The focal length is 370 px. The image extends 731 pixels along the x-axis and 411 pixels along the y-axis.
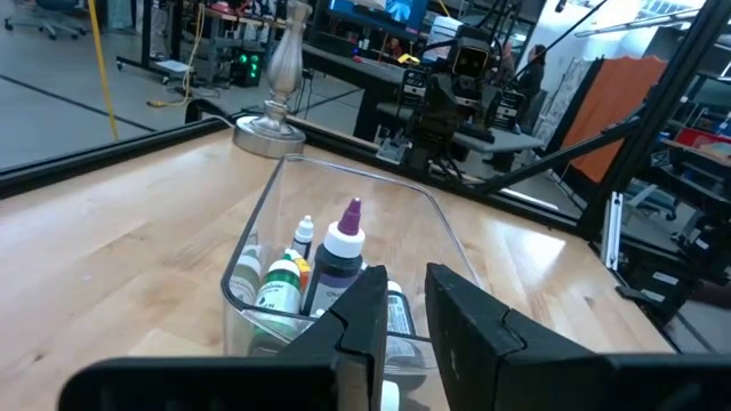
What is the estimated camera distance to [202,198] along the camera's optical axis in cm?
44.8

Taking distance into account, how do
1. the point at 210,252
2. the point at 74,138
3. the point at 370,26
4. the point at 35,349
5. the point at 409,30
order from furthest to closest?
the point at 74,138
the point at 409,30
the point at 370,26
the point at 210,252
the point at 35,349

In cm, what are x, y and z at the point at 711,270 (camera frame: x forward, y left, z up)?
(67.8, -63.4, -11.3)

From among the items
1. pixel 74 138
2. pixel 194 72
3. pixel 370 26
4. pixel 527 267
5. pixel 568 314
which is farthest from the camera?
pixel 194 72

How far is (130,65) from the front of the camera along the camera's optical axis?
406.3 cm

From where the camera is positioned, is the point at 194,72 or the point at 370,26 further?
the point at 194,72

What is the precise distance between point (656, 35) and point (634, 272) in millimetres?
4127

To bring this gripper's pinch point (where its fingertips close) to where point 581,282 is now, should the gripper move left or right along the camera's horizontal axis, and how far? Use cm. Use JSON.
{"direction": "right", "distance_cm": 30.3}

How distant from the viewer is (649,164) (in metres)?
0.71

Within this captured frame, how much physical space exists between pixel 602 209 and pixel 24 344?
0.80 meters

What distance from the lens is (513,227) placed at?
2.172 feet

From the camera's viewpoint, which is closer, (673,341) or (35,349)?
(35,349)

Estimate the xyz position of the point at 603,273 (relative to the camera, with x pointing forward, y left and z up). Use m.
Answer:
(0.595, -0.381, -0.105)

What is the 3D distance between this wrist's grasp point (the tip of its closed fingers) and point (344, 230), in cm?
16.4

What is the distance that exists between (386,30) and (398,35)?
2.49 inches

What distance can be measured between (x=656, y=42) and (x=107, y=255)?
477.5cm

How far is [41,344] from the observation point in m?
0.23

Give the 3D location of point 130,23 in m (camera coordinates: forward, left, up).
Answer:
(4.701, 3.059, 2.388)

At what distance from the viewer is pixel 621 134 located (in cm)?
63.3

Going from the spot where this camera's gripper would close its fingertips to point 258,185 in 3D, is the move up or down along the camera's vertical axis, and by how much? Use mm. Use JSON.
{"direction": "up", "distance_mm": 52}

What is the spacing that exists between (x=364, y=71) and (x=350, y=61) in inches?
4.48

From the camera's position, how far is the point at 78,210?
35.6cm

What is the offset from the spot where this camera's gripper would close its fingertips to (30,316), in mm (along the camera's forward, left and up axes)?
(134, 235, -53)

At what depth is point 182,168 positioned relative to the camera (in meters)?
0.50

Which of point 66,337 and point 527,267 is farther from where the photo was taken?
point 527,267

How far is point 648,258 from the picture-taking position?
681 mm

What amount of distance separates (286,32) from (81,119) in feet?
9.36
